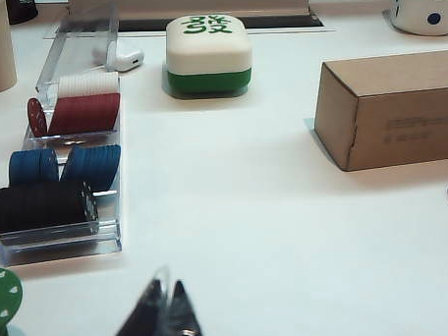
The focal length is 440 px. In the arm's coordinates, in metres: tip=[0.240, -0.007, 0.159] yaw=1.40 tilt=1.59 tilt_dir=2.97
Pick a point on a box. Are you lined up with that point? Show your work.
Box: at (421, 109)
Going straight down, the gripper lands: below the image
Gap right in the image: about 0.161 m
Gap up in the image: about 0.236 m
Image right, in the arm's axes = (cos(yaw), sin(yaw)) = (cos(1.40), sin(1.40)) = (0.170, 0.985)
Image up, in the arm's axes = (-sin(yaw), cos(yaw)) = (-0.985, 0.170)
Move = gap right * image right + gap up * image up = 0.161 * (0.170, 0.985) + 0.236 * (-0.985, 0.170) = (-0.205, 0.199) m
New position = tip + move = (0.240, -0.007) + (-0.205, 0.199) = (0.035, 0.192) m
Length of the move = sqrt((-0.205)^2 + 0.199^2) = 0.286 m
Lined up (within 0.02 m)? 0.286 >= 0.02, so no
